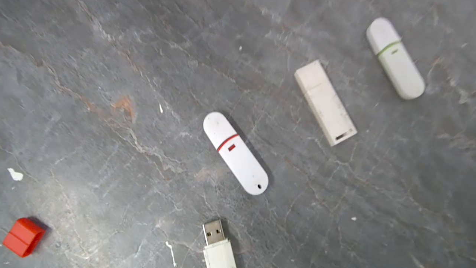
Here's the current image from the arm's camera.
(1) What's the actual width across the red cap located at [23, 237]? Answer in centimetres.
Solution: About 1.8 centimetres.
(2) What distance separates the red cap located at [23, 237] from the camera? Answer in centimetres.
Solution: About 15.5 centimetres.
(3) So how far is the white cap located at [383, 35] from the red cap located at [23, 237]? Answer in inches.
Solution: About 10.8 inches.
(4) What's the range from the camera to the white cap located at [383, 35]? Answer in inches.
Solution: About 7.2 inches.
